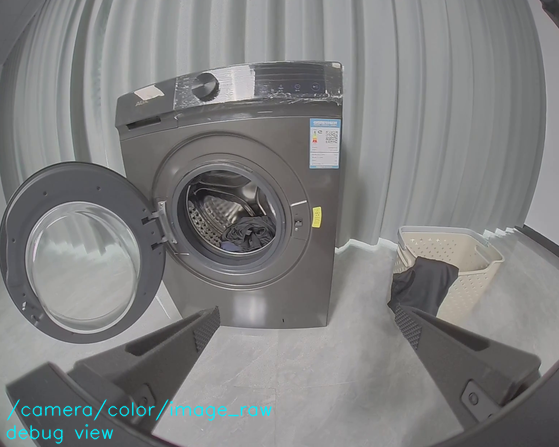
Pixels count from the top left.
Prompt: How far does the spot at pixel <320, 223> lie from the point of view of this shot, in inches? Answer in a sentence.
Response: I'd say 18.7 in.

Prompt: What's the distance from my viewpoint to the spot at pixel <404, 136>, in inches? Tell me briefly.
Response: Somewhere near 33.7 in.

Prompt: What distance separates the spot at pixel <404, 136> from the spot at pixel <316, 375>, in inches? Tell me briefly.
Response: ~47.9 in

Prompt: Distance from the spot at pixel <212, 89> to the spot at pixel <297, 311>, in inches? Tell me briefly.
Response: Straight line: 27.5 in.

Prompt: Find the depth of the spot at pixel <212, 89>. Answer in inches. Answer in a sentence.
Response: Its depth is about 13.3 in.

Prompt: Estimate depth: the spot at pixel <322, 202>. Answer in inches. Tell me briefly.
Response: Close to 17.7 in.

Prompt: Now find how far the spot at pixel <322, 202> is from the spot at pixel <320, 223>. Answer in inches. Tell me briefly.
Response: About 2.3 in apart.

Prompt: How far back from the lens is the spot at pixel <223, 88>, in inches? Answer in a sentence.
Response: I'd estimate 13.7 in.

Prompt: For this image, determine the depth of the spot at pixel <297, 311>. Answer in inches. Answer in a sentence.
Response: Its depth is about 24.8 in.

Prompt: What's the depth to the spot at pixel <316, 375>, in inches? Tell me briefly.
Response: Roughly 20.4 in.

